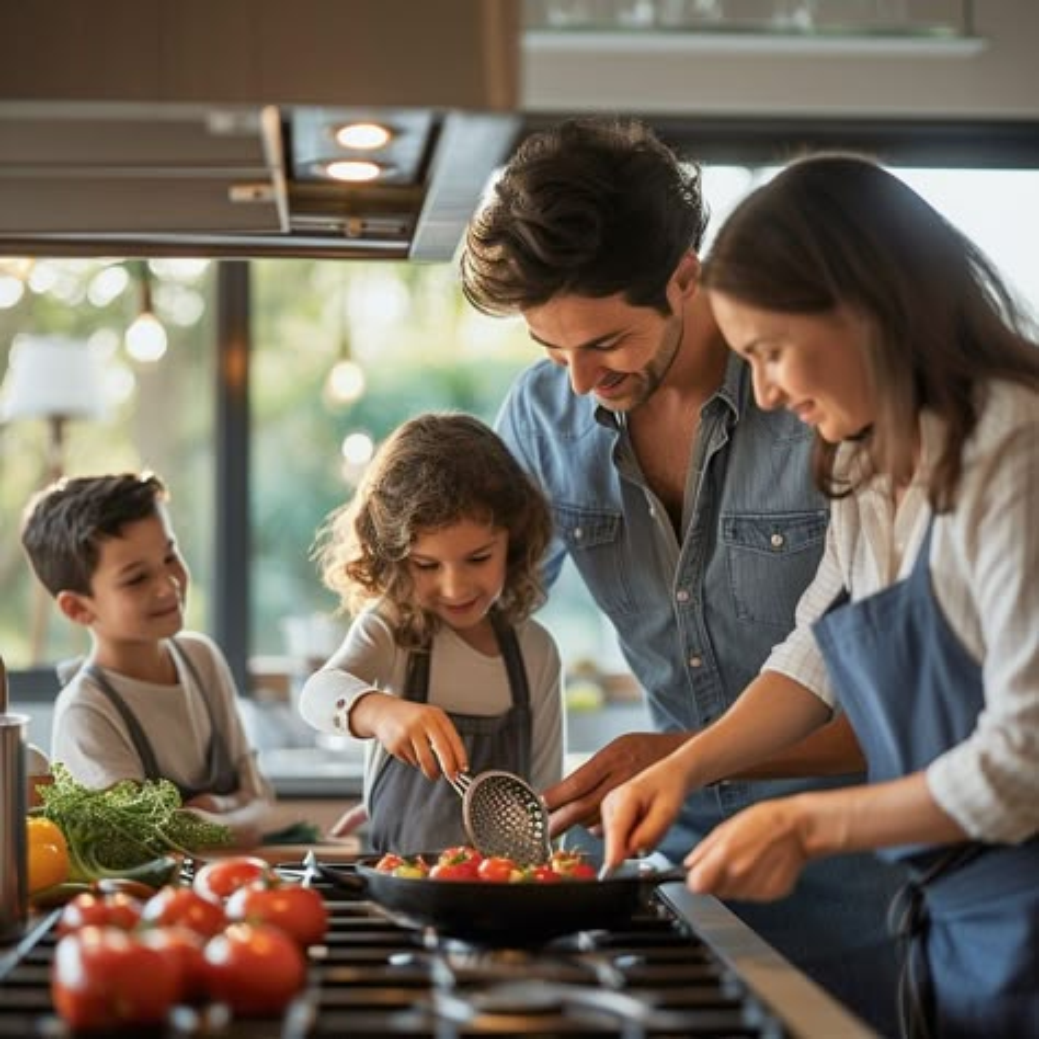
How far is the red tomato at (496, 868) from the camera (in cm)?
181.0
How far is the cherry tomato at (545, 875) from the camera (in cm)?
180.6
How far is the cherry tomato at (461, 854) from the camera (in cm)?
189.6
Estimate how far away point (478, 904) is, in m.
1.700
